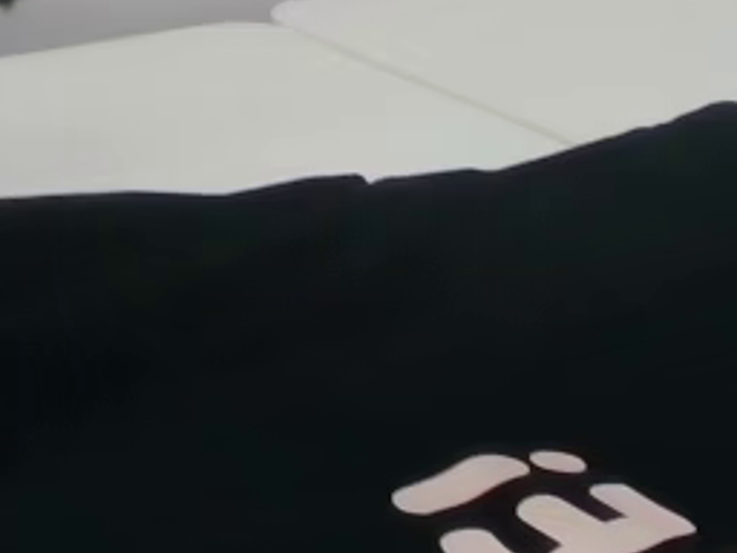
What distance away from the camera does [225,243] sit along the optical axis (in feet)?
1.875

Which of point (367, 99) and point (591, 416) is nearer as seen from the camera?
point (591, 416)

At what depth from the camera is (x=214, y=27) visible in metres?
0.852

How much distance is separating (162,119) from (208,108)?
0.079 feet

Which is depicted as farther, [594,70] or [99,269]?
[594,70]

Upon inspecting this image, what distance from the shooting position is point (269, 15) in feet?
2.998

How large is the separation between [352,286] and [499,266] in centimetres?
5.0

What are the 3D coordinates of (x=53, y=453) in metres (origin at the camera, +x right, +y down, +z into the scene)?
(-0.080, 0.045, 0.449)

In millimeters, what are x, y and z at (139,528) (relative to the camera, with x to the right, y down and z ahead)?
(-54, 59, 415)

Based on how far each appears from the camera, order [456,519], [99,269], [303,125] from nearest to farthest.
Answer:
[456,519], [99,269], [303,125]

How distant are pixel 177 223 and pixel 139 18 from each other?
31.8 centimetres

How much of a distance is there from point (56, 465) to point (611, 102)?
35.4cm

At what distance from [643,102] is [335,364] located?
0.274 m

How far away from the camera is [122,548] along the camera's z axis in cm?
40.8

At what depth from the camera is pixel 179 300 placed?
0.532 meters

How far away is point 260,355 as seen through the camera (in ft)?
1.635

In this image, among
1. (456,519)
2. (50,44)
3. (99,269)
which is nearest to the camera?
(456,519)

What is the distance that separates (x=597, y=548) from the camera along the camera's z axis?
1.324 feet

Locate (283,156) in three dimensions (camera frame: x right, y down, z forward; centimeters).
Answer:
(-3.3, -4.6, 66.7)

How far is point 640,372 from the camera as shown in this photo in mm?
487

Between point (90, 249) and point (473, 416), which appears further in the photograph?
point (90, 249)

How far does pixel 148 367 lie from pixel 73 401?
0.028 meters

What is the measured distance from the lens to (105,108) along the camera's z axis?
732 millimetres
